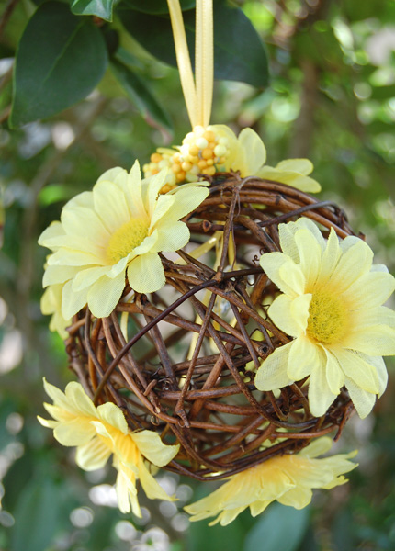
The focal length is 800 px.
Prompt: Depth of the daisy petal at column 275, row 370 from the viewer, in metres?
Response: I'd estimate 0.230m.

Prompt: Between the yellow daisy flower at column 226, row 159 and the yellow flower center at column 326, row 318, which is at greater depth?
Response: The yellow daisy flower, it's more distant.

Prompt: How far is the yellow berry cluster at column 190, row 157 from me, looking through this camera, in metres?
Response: 0.268m or so.

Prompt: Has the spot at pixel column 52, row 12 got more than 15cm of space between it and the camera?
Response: Yes.

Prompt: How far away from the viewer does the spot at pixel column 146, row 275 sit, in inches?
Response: It's 9.3in away.

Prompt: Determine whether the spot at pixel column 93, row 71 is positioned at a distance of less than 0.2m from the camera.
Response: No.

